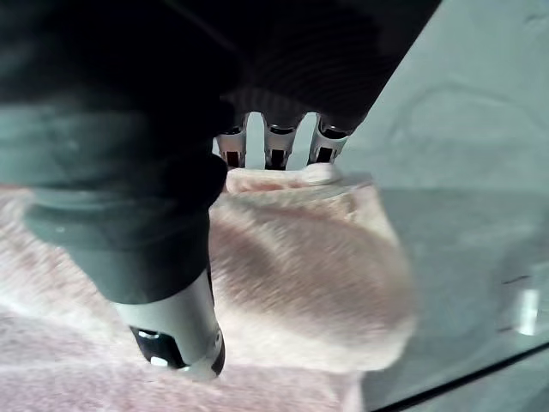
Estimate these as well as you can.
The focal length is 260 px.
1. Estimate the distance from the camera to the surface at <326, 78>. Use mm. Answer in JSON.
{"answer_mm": 78}
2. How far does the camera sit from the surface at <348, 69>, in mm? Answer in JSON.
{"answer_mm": 76}
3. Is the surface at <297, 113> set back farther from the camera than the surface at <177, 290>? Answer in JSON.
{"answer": true}
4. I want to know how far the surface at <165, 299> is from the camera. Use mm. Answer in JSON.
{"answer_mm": 68}
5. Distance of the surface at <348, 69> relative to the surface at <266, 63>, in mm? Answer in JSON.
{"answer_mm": 25}
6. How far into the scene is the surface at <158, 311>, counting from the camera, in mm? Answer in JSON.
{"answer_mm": 68}
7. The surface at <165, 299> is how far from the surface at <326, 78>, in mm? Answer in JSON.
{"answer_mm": 78}
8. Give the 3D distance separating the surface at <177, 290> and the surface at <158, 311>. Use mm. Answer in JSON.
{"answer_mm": 7}
